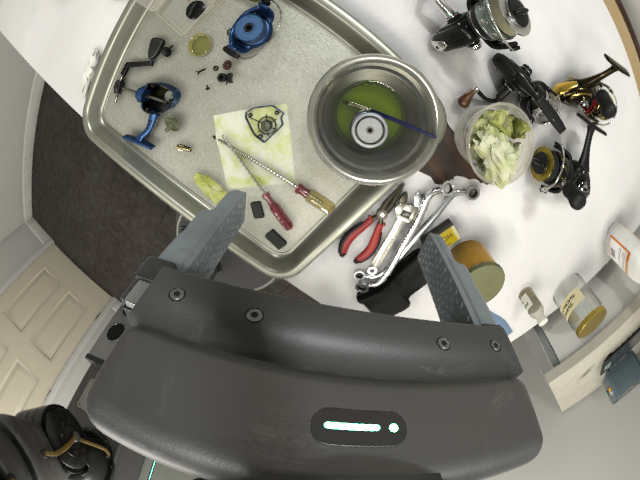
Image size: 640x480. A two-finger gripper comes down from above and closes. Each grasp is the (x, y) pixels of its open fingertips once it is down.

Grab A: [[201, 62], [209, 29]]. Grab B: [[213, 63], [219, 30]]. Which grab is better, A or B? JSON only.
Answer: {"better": "A", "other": "slips"}

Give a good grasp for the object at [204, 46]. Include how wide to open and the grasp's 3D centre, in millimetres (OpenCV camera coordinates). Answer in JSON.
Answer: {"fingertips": [[194, 65], [209, 26]], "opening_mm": 52, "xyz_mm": [-140, -230, 226]}

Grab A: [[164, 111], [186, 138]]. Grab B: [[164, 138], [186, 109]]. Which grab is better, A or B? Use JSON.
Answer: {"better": "B", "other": "blocked"}

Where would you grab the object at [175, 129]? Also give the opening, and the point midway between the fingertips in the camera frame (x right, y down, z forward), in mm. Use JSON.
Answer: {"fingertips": [[166, 133], [183, 113]], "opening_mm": 40, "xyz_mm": [-189, -151, 277]}

